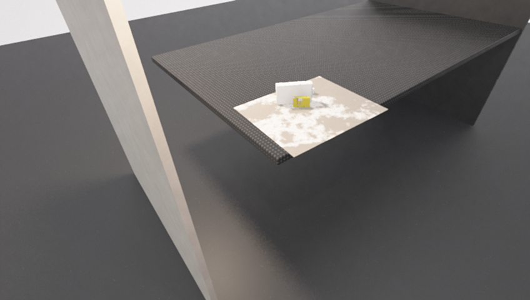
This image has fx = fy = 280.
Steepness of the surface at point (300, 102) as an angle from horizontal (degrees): 90°
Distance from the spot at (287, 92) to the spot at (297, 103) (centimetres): 5.0 centimeters
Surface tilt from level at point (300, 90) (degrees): 90°
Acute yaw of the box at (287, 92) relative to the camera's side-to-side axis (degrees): 5°
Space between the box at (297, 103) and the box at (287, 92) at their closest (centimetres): 1.1 centimeters
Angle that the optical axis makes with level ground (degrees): 39°
